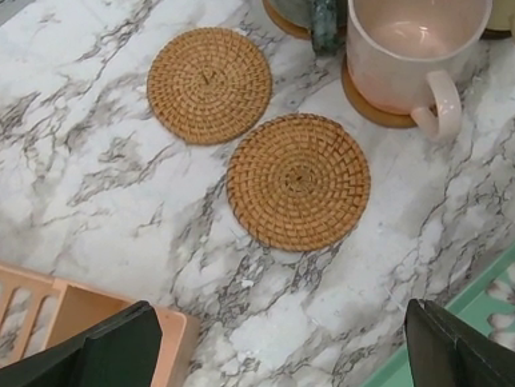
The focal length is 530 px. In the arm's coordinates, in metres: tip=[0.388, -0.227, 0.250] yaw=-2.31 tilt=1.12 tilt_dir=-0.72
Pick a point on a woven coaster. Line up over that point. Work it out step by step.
Woven coaster: at (299, 172)
Spot straight below the gripper: (305, 351)
Error right in the image ≈ -0.005 m
Error up in the image ≈ 0.131 m
Image right, in the arm's axes = (cos(yaw), sin(yaw)) = (cos(-2.31), sin(-2.31)) = (-0.674, -0.739)
Image up, in the arm's axes = (-sin(yaw), cos(yaw)) = (0.739, -0.674)
Move = error right × image right + error up × image up = -0.005 × (-0.674, -0.739) + 0.131 × (0.739, -0.674) = (0.100, -0.085) m
Target = tip + move = (0.388, -0.227) + (0.100, -0.085) = (0.488, -0.312) m
Length of the move = √(0.100² + (-0.085)²) = 0.131 m
Lined up before the move (within 0.02 m)? 0.131 ≥ 0.02, so no
